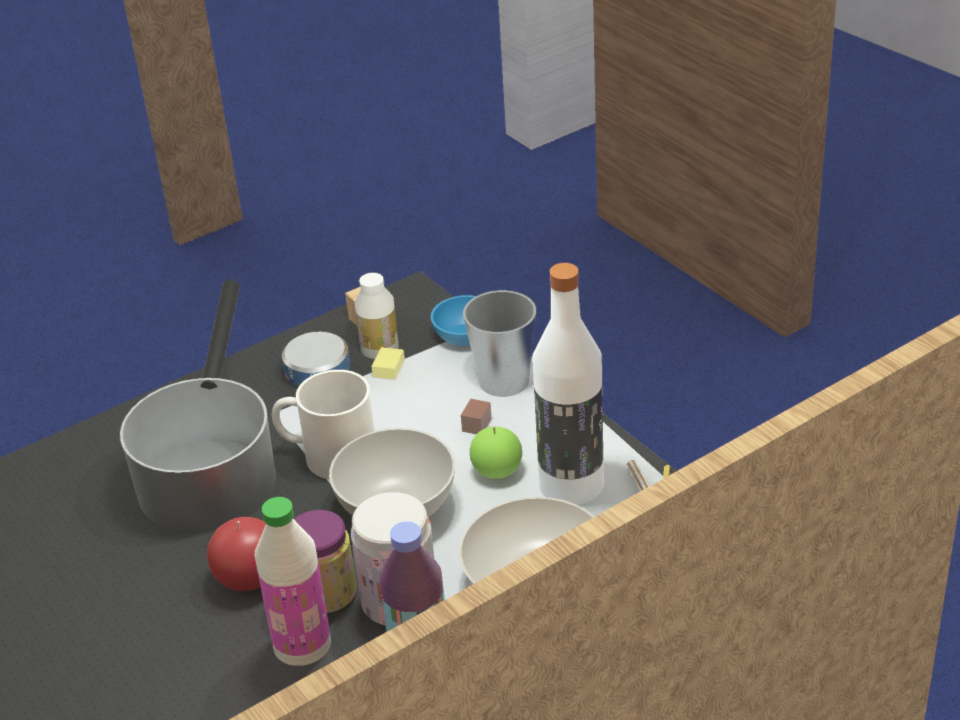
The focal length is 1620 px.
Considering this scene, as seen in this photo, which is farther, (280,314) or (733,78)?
(280,314)

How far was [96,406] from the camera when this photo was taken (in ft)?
11.379

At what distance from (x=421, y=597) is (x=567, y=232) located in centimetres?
239.7

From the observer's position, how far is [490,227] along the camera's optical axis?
393.4cm

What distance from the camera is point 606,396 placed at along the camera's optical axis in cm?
339.1

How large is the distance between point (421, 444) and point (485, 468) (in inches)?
3.22

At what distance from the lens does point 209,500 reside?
1.837 m

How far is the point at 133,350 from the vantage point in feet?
11.881

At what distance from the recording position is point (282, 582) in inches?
63.76

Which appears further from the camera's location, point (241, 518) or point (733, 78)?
point (733, 78)

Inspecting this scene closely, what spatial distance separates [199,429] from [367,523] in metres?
0.390

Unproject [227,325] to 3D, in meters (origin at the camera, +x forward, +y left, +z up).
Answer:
(2.002, 0.313, 0.043)

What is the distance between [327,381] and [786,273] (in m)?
1.708

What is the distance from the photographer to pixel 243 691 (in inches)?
65.77

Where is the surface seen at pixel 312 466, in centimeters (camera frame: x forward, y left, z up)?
(192.8, 20.0, -12.7)

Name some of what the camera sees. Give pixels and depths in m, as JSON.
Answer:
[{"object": "block", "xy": [388, 363], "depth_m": 2.065}]

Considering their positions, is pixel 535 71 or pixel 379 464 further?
pixel 535 71

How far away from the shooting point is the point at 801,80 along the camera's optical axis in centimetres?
313.3
